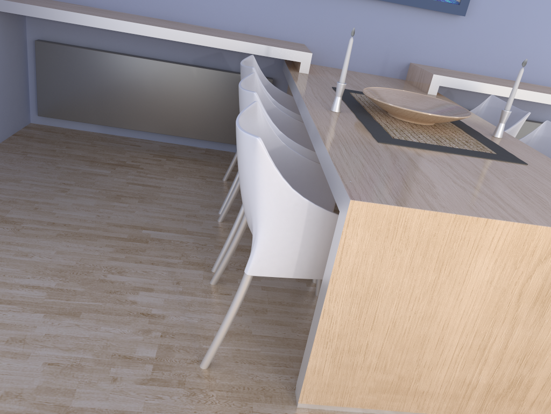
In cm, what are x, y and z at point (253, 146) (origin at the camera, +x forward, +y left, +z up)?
(131, 6, 16)

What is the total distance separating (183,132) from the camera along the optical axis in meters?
3.40

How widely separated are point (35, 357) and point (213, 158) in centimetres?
208

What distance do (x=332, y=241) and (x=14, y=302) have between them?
1.18 m

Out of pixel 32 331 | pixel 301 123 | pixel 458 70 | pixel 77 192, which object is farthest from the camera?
pixel 458 70

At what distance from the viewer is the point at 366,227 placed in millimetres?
1226

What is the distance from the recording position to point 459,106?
7.41 feet

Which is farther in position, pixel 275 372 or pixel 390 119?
pixel 390 119

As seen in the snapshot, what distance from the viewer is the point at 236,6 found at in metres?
3.14

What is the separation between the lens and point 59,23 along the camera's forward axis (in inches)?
123

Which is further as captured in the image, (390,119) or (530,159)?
(390,119)

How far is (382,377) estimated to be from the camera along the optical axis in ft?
4.76

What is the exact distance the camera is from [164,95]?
3.28 m

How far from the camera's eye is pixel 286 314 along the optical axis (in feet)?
6.25

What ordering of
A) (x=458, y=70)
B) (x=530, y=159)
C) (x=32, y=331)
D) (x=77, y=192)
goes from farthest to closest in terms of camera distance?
1. (x=458, y=70)
2. (x=77, y=192)
3. (x=530, y=159)
4. (x=32, y=331)

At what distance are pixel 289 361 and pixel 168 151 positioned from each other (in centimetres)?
208

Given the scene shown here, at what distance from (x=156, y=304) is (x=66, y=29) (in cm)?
222

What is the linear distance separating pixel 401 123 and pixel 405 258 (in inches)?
37.9

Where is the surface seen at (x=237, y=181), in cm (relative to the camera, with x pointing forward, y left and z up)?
(241, 19, 13)

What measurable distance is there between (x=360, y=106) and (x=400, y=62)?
1314mm

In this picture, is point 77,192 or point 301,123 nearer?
point 301,123

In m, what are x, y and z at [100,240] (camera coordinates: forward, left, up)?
(2.16, 0.79, -0.15)

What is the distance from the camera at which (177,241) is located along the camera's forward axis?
7.44 feet
